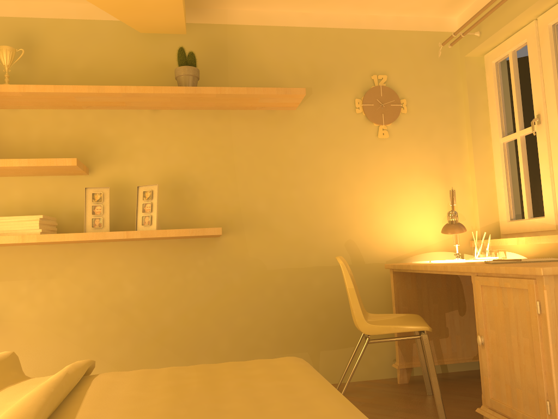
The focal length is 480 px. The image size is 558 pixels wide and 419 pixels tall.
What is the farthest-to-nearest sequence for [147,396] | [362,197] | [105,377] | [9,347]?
[362,197] > [9,347] > [105,377] > [147,396]

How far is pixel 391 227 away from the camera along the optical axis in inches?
124

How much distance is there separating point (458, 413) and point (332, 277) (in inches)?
41.3

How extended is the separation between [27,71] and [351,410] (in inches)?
107

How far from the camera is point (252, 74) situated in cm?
310

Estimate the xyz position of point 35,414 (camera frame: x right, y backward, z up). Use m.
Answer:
(-0.53, -1.06, -0.45)

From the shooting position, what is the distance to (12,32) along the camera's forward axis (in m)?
2.88

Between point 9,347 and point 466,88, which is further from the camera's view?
point 466,88

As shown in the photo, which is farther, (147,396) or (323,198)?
(323,198)

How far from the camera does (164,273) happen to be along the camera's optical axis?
2.88 m

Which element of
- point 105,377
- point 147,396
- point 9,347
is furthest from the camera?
point 9,347

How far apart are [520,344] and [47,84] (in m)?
2.82

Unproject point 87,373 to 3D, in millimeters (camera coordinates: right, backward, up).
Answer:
(-693, -1748, -594)

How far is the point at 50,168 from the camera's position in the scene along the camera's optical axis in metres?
2.63

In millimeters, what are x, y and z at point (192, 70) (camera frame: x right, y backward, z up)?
(-499, -2792, 801)

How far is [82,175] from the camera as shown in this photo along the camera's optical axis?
286 cm

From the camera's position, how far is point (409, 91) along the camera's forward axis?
328cm

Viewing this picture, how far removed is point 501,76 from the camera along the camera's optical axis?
10.4ft

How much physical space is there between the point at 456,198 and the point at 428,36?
1.13 metres

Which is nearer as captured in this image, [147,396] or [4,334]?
[147,396]

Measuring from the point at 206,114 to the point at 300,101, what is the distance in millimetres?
592

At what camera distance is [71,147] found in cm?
287

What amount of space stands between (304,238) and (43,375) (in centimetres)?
169
